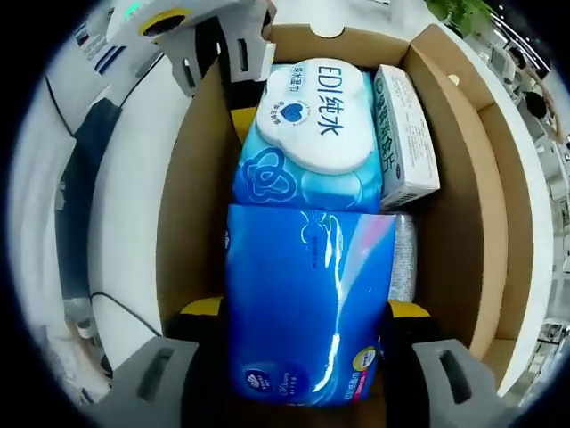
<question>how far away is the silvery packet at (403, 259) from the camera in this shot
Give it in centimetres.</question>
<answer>about 11.5 centimetres</answer>
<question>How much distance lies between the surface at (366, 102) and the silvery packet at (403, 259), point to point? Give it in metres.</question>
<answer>about 0.113 metres</answer>
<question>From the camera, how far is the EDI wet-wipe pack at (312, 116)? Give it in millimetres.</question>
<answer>about 101 millimetres</answer>
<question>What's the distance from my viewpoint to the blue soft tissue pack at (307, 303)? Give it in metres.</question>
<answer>about 0.088 metres</answer>
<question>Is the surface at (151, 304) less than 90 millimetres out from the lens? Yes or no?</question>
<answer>no</answer>
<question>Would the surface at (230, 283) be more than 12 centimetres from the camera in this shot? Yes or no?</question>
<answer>no</answer>
